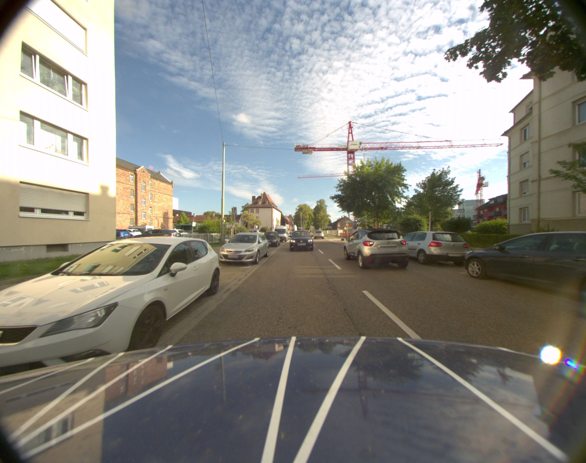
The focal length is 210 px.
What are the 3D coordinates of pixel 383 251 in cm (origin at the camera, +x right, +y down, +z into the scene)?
(279, 54, 646)

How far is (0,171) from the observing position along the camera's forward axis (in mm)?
7491

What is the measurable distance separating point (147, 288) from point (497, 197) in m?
92.6

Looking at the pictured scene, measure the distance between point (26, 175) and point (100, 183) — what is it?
2.95m

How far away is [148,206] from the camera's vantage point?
58467 millimetres

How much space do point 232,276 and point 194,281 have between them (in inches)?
155

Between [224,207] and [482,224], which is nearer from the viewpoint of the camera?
[224,207]

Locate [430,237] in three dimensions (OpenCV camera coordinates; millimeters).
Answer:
(5768, 171, 8704)

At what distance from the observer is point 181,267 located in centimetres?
384

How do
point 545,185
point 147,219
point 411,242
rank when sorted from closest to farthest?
point 411,242
point 545,185
point 147,219

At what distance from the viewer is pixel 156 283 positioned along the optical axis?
9.89ft

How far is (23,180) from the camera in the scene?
808 cm

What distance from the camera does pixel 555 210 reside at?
14.7 meters

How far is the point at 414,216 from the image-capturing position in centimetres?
2820

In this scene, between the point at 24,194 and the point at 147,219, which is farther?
the point at 147,219

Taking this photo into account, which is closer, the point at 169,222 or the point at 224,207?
the point at 224,207

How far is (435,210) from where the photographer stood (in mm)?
15609

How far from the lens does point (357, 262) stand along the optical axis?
31.6ft

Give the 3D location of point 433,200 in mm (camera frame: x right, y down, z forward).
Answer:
(10488, -2512, 15530)

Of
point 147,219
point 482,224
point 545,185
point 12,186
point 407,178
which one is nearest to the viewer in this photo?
point 12,186

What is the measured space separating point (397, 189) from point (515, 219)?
46.2 feet

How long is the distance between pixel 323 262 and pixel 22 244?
12404mm

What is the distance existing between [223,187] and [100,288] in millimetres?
19179
